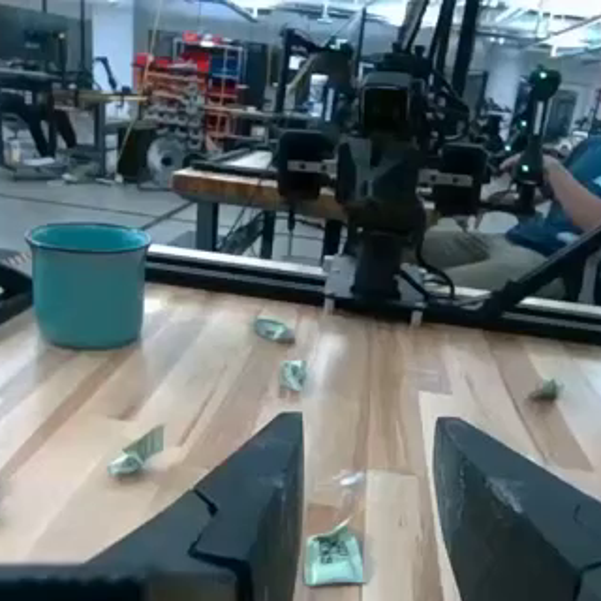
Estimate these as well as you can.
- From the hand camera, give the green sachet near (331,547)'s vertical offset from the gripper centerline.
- 0.176 metres down relative to the gripper axis.
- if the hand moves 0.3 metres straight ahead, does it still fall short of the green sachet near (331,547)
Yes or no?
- no
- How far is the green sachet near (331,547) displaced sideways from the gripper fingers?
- Probably 0.005 metres left.
